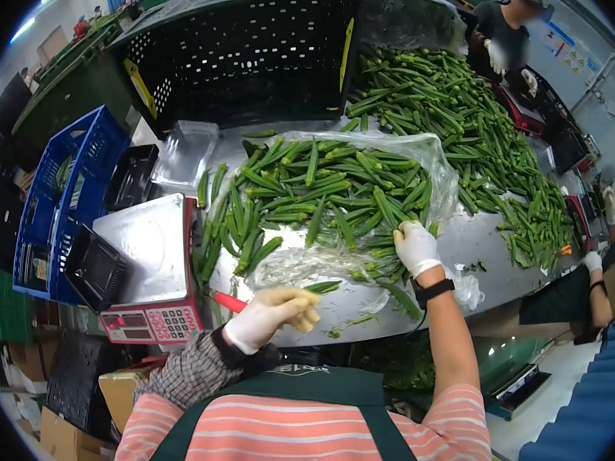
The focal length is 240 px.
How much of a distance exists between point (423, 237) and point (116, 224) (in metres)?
0.654

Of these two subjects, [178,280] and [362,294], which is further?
[362,294]

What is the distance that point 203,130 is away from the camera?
59.0cm

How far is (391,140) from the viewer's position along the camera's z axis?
0.523m

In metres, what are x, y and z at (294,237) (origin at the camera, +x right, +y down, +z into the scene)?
(-0.030, 0.015, 0.526)

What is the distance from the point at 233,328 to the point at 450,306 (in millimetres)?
323

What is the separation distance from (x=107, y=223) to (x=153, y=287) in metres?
0.224

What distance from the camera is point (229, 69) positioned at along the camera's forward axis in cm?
69.0

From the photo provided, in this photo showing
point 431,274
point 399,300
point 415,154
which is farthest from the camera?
point 415,154

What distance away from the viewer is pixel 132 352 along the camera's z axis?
104.3 cm

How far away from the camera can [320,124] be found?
2.144ft

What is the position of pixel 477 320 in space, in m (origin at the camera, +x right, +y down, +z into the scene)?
(1.174, 0.631, 1.237)

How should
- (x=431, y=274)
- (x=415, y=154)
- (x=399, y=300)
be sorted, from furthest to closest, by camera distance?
(x=415, y=154), (x=399, y=300), (x=431, y=274)

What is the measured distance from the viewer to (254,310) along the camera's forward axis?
10.93 inches

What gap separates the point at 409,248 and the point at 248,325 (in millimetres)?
293

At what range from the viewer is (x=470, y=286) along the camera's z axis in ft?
1.497

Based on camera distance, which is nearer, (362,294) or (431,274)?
(431,274)

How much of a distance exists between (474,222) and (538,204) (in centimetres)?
39.1

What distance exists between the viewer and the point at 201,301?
452mm

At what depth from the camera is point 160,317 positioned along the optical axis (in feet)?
1.281

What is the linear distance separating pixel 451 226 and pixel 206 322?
64.5cm

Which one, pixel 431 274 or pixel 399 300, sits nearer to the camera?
pixel 431 274

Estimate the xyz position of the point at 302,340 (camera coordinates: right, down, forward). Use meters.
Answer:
(-0.012, 0.229, 0.452)
